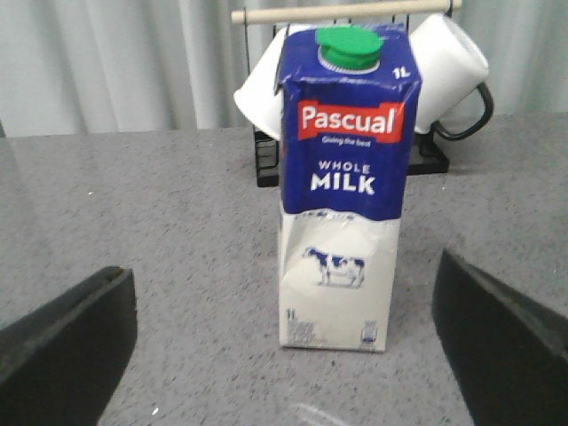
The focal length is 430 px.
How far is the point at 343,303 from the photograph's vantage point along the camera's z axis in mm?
283

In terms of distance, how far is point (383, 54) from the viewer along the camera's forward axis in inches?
9.44

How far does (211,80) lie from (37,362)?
0.61m

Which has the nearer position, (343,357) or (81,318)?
(81,318)

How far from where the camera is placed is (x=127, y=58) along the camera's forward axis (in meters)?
0.62

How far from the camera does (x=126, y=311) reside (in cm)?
9.2

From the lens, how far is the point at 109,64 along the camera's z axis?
61.8 centimetres

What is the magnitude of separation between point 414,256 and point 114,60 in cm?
48.5

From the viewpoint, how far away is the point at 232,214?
1.527 ft

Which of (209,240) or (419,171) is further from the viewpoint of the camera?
(419,171)

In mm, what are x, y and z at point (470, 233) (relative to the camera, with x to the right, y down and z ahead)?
(177, 39, 417)

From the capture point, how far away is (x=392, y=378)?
290 mm

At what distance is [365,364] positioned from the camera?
0.30 metres

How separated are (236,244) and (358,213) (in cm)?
19.5

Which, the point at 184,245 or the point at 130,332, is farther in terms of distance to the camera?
the point at 184,245

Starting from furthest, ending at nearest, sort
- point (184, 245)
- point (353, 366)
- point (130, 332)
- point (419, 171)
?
1. point (419, 171)
2. point (184, 245)
3. point (353, 366)
4. point (130, 332)

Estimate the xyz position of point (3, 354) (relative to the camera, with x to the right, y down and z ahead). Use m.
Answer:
(-0.040, 0.023, 0.062)

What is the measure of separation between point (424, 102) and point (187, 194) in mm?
278

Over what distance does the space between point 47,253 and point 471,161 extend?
1.583ft

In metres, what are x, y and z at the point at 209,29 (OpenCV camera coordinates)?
(-0.105, -0.227, 0.607)

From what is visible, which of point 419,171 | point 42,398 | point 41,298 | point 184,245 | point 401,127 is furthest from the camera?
point 419,171

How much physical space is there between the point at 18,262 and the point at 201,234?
0.17 metres

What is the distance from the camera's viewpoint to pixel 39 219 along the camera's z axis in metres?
0.48
